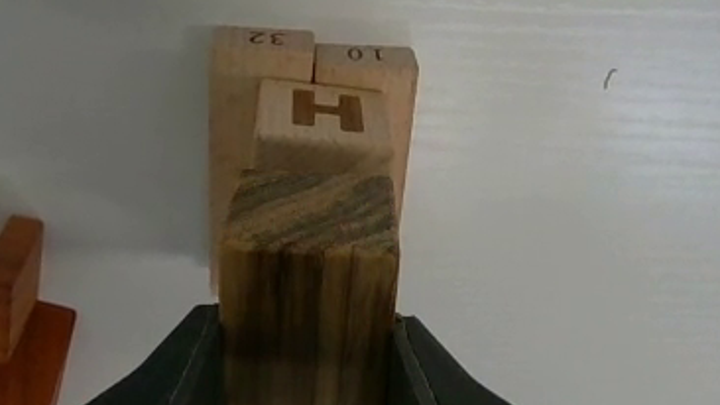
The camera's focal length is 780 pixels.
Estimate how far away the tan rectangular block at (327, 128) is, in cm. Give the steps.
Actual span ≈ 2.8 cm
Endpoints: (256, 124), (388, 132)
Span in pixels = √((388 − 256)² + (132 − 124)²) = 132 px
Depth = focal length × actual span / span in pixels = 780 × 2.8 / 132 = 16.5 cm
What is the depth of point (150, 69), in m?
0.197
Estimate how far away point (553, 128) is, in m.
0.206
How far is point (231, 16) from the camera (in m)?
0.189
